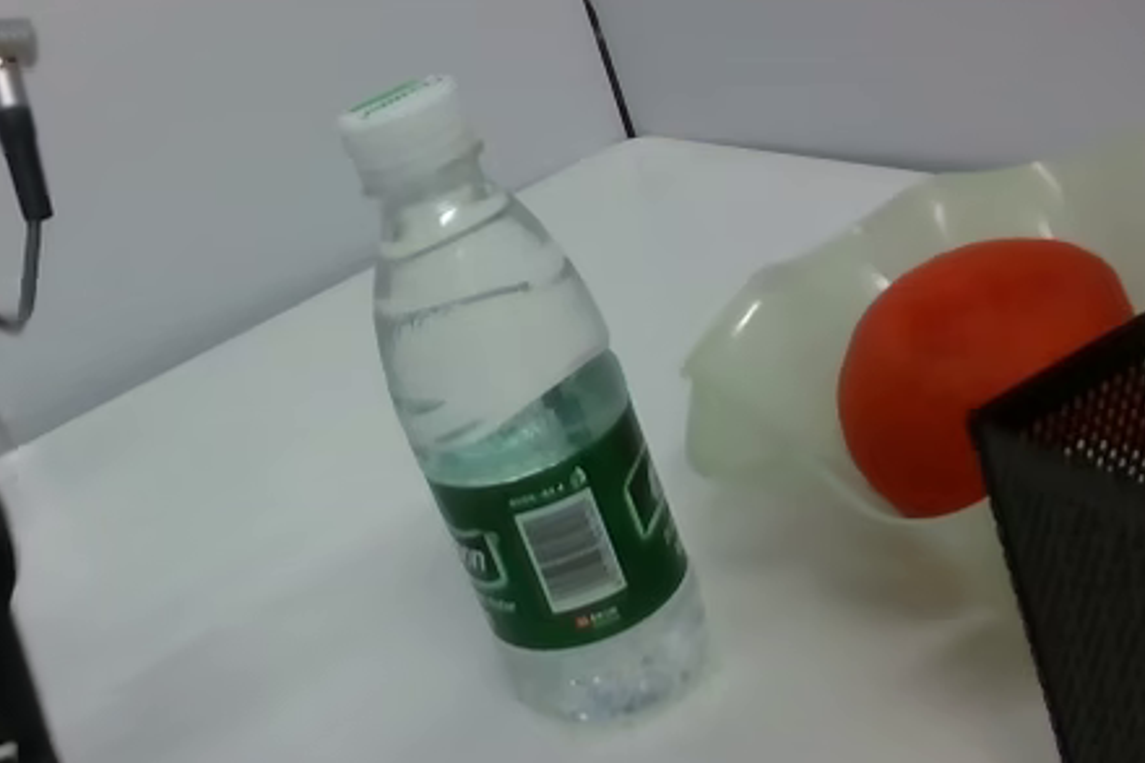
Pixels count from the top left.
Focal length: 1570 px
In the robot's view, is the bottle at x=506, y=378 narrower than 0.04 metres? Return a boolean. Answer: False
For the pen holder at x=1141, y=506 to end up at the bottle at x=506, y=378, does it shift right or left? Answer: Left
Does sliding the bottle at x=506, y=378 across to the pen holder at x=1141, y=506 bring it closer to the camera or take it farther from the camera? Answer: Closer
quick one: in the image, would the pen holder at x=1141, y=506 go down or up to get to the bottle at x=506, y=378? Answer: Up
